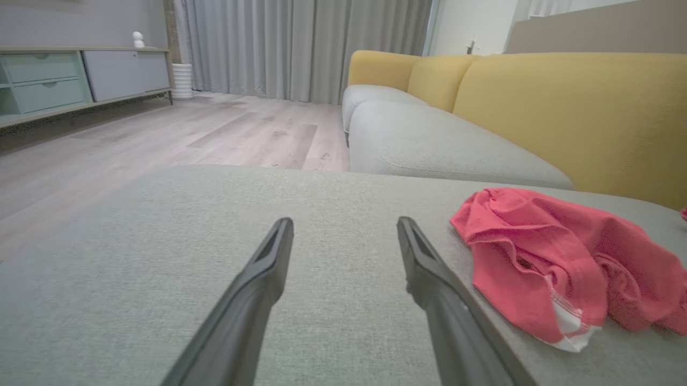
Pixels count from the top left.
What's the distance from my viewpoint to the garment seen at (x=536, y=257) (cm)? Just the number. 21
What's the distance from my viewpoint to the spot at (x=201, y=95) (cm)? Just the number. 313
What's the distance from my viewpoint to the spot at (x=275, y=290) (cm)? Just the number. 8
